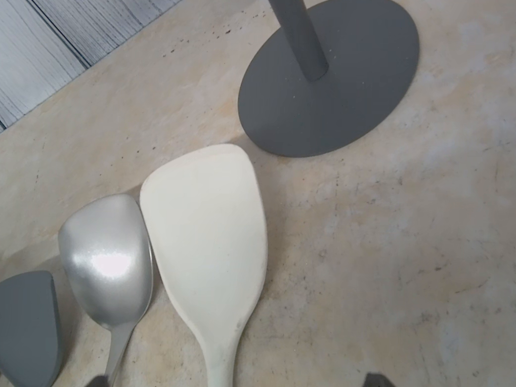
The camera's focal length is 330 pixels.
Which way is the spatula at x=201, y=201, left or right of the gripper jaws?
Left for the spatula at x=201, y=201.
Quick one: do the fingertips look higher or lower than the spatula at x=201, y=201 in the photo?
In the photo, the fingertips appear lower than the spatula at x=201, y=201.
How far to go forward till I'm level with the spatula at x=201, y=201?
About 12.3 centimeters.
